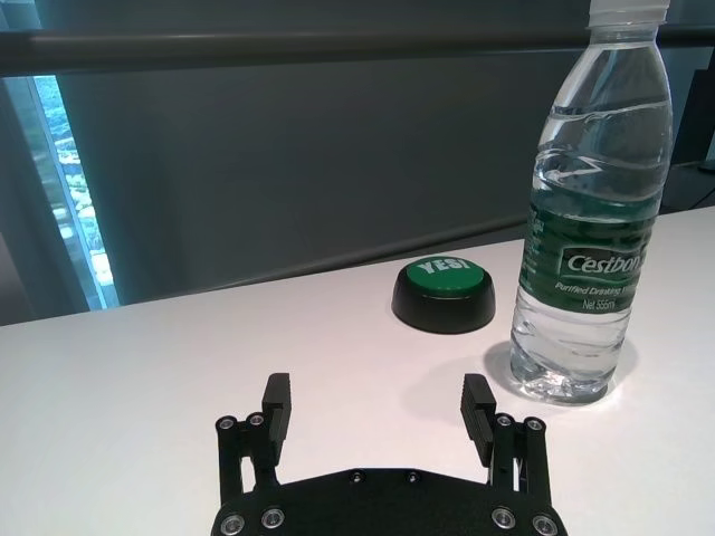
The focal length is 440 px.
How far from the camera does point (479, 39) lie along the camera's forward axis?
69.5cm

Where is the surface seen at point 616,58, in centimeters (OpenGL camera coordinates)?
(11.9, 9.5, -19.7)

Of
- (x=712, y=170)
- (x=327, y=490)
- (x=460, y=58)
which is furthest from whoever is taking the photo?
(x=712, y=170)

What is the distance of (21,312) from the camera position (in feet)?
1.37

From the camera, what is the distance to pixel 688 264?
0.43 meters

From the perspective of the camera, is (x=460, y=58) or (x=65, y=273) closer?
(x=65, y=273)

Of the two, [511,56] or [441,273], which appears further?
[511,56]

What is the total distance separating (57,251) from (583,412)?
620mm

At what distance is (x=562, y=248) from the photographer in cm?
22.8

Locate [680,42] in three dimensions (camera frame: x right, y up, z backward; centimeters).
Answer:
(71.3, 49.0, -94.7)

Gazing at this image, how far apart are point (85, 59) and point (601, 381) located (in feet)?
1.86

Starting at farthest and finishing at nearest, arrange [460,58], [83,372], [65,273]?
1. [460,58]
2. [65,273]
3. [83,372]

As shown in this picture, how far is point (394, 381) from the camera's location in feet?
0.96

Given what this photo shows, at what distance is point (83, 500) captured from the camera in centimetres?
21.9

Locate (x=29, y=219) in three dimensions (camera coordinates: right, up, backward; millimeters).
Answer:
(-367, 54, -491)

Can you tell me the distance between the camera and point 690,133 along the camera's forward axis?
42.32 inches

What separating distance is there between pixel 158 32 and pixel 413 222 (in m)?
0.52

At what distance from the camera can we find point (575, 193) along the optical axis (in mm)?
215

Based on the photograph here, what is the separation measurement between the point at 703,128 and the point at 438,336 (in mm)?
1125

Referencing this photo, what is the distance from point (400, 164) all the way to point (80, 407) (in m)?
0.63

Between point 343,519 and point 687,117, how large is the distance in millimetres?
1352

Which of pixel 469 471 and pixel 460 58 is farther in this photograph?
pixel 460 58

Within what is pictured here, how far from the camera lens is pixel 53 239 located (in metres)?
0.56
